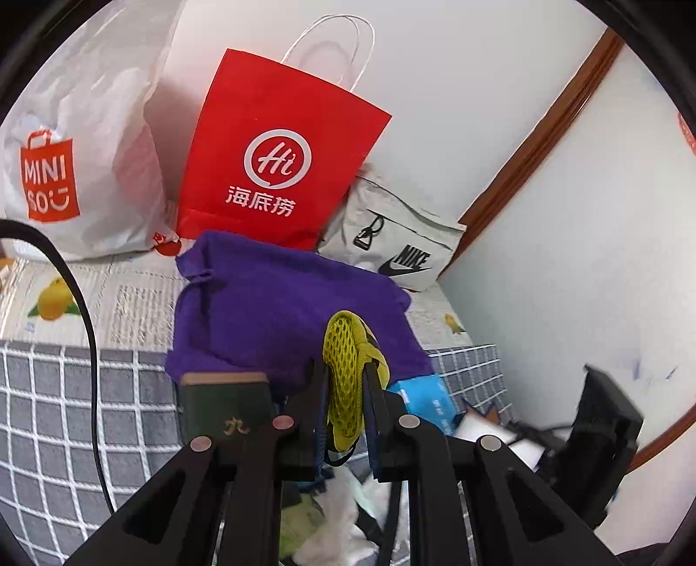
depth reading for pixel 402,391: 308mm.
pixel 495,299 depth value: 703mm.
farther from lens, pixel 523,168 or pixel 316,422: Pixel 523,168.
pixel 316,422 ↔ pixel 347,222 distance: 394mm.
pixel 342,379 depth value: 117mm.
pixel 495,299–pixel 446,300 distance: 182mm.
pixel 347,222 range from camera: 435mm.
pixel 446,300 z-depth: 671mm.
